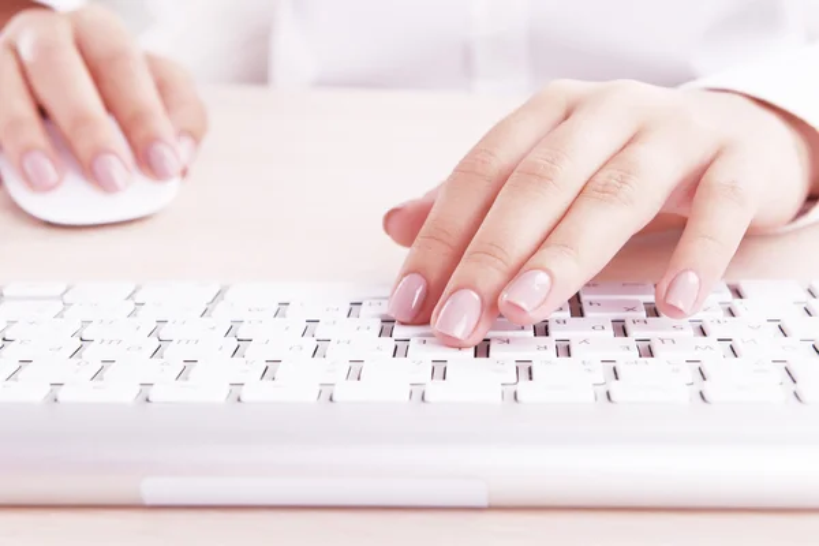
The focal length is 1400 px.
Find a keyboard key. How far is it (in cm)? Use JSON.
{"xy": [178, 292], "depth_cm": 38.0}
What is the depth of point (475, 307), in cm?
35.2
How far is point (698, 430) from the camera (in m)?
0.302
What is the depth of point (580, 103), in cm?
43.0
